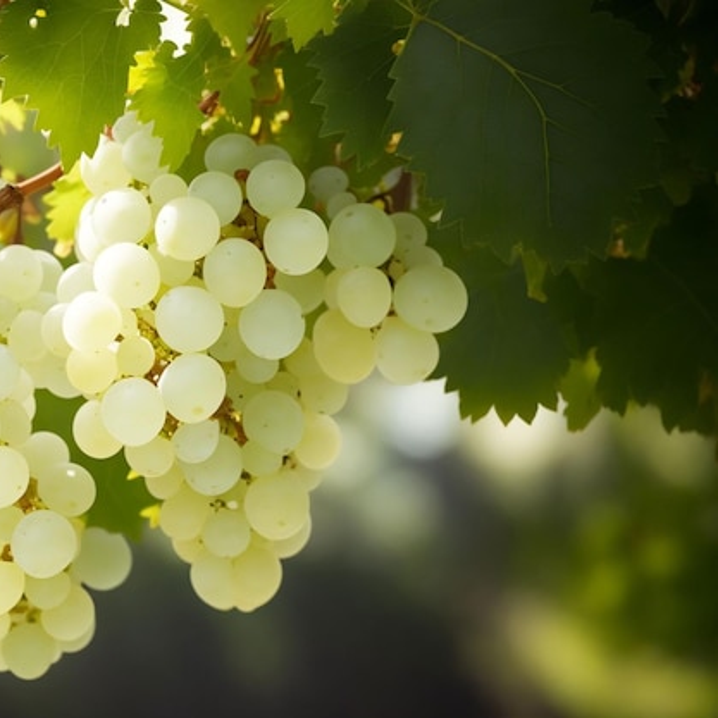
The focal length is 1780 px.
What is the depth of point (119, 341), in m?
0.400
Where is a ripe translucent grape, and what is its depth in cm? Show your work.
Location: (431, 298)
Opposite edges: (393, 288), (465, 307)
Size in pixels = √((465 − 393)² + (307 − 288)²) = 74 px
Real size ≈ 1.7 cm
Distance from the camera = focal length × real size ÷ size in pixels = 1780 × 1.7 ÷ 74 = 40.9 cm
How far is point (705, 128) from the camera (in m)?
0.436
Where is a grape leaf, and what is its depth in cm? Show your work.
Location: (500, 338)
Opposite edges: (455, 226), (526, 420)
Size in pixels = √((526 − 455)² + (420 − 226)²) = 207 px
Real size ≈ 5.3 cm
Distance from the camera = focal length × real size ÷ size in pixels = 1780 × 5.3 ÷ 207 = 45.6 cm
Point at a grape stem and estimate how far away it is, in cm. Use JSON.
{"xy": [7, 197], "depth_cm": 40.5}
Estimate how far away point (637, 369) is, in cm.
47.7
